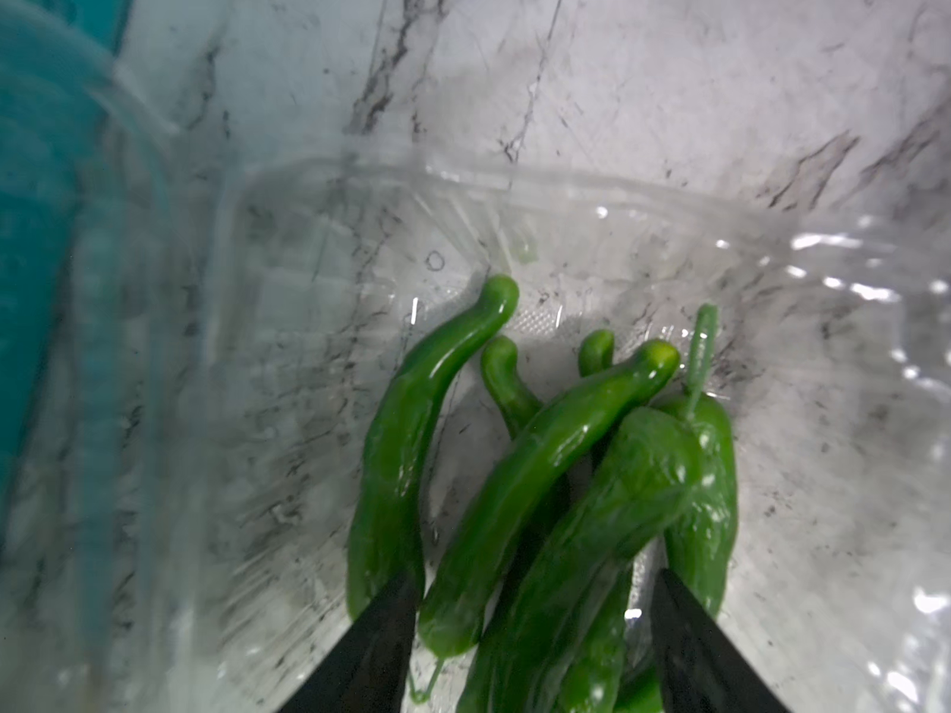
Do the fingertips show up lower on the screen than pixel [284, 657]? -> No.
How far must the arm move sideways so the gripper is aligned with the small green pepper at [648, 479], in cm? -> 3 centimeters right.
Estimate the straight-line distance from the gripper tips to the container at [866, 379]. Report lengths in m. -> The fingertips are 0.10 meters from the container at [866, 379].
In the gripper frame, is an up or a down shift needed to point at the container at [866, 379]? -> To aim directly at the container at [866, 379], the end effector must shift, in its own frame, up.
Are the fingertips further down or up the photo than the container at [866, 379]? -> In the photo, the fingertips appear further down.
